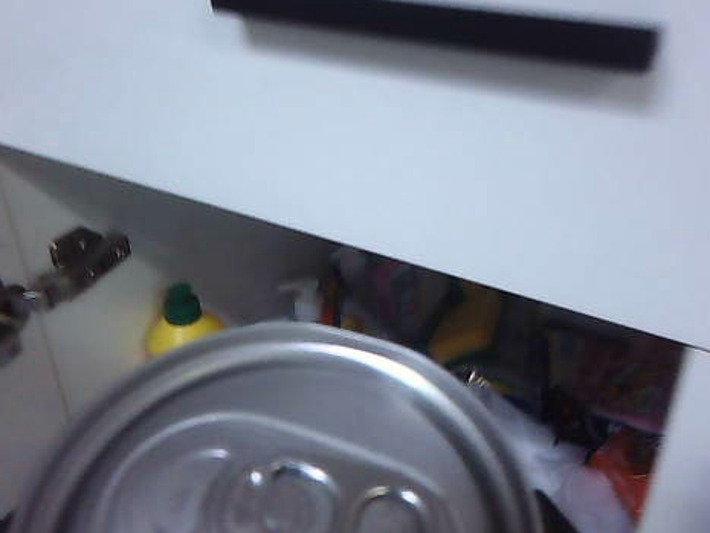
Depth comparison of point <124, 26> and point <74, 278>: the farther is point <74, 278>.
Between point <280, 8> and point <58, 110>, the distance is fifteen centimetres.
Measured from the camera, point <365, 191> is twenty-eight centimetres away.
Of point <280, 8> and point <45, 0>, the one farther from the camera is point <45, 0>.
